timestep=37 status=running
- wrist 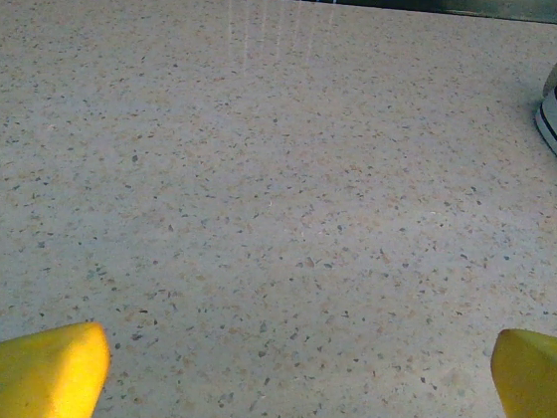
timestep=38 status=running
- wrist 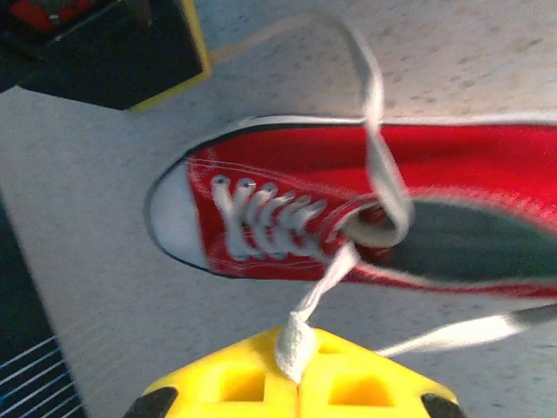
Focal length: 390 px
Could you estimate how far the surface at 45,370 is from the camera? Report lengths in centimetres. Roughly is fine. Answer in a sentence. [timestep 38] The surface at 45,370 sits 51 centimetres from the camera.
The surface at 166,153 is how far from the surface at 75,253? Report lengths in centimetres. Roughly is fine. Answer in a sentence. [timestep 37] The actual distance between the surface at 75,253 and the surface at 166,153 is close to 8 centimetres.
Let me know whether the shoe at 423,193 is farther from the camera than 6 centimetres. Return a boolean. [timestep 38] true
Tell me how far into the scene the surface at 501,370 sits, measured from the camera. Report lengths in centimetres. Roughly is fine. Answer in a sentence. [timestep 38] The range from the camera to the surface at 501,370 is 19 centimetres.
